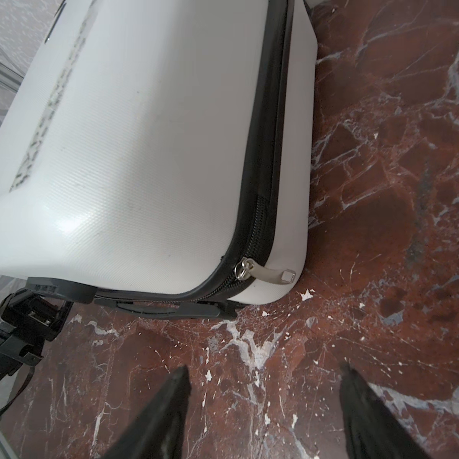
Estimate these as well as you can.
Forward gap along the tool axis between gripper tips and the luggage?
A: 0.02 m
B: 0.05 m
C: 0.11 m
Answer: B
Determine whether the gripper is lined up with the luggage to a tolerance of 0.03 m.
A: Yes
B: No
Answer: B
